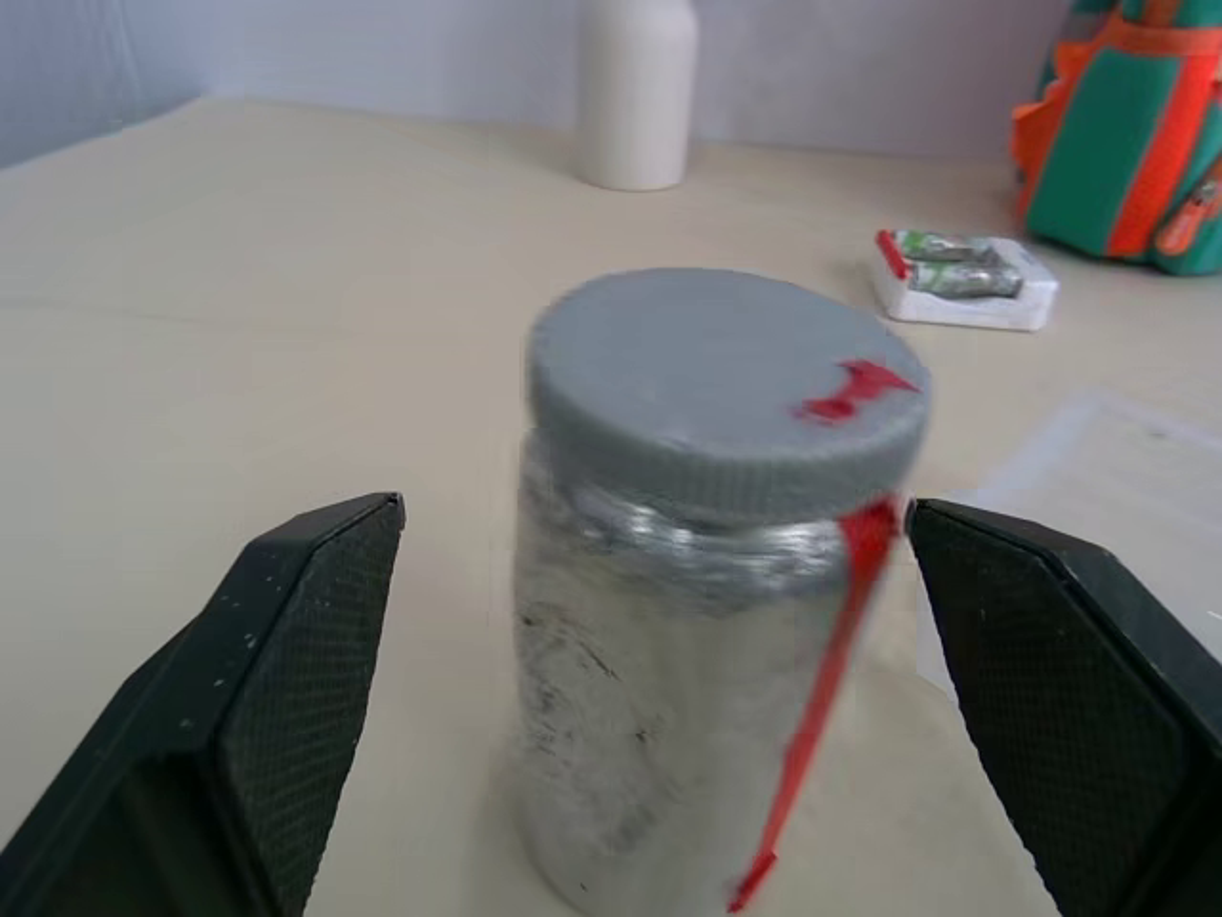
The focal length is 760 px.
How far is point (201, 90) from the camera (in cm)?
69.1
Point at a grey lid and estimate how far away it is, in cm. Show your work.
Pixel: (684, 383)
Edge pixels: (529, 396), (928, 396)
Span in the image = 928 - 529 = 399 px
True span ≈ 4.4 cm
Distance = focal length * true span / span in the image = 760 * 4.4 / 399 = 8.4 cm
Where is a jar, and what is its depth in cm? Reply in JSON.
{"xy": [722, 444], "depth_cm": 7.1}
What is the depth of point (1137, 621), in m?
0.065
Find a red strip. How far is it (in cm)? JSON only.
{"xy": [867, 530], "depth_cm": 8.3}
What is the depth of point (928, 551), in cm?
9.6
